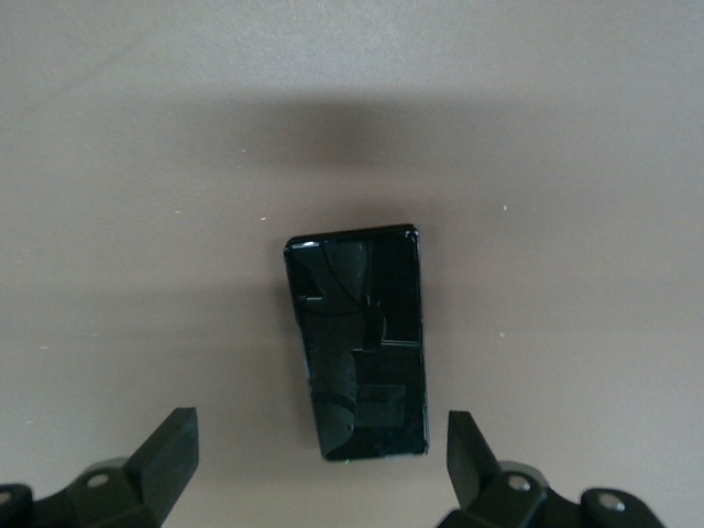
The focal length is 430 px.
Tell me how much more distant the spot at (242, 406) is than the spot at (666, 178).
6 cm.
Distance of the spot at (281, 427) relative to the spot at (242, 406)?
A: 2 cm
B: 1 cm
C: 3 cm
C
Is it the spot at (619, 150) or the spot at (578, 425) that's closer to the camera?
A: the spot at (578, 425)
B: the spot at (619, 150)
B
how far the spot at (619, 150) from the spot at (501, 111)
A: 3 cm
B: 7 cm
C: 2 cm
B
How far do you reckon the spot at (578, 425) is from the spot at (666, 178)?
A: 17 cm
B: 40 cm
C: 26 cm
A
